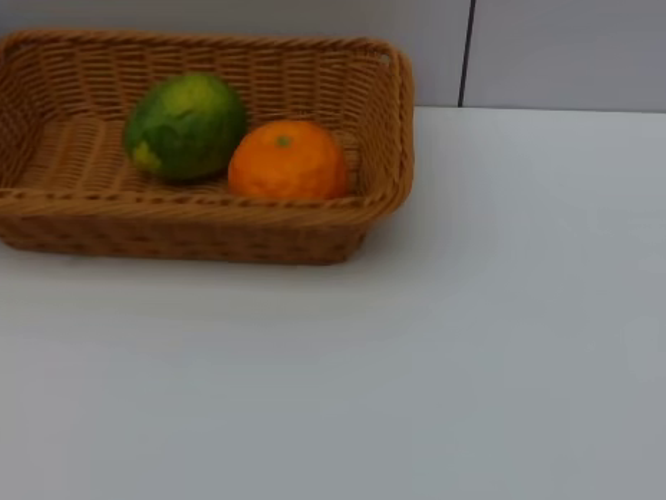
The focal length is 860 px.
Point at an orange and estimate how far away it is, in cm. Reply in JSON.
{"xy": [287, 160], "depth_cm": 52.3}
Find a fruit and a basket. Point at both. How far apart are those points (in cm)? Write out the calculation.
Fruit: at (187, 125), depth ≈ 55.4 cm
Basket: at (170, 229), depth ≈ 52.2 cm
Gap across the image ≈ 7.0 cm
Depth gap = 55.4 - 52.2 = 3.2 cm
Total distance = sqrt(gap across the image^2 + depth gap^2) = sqrt(7.0^2 + 3.2^2) = 7.7 cm
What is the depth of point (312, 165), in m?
0.523
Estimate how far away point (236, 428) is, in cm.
46.8
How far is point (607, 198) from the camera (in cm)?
60.6
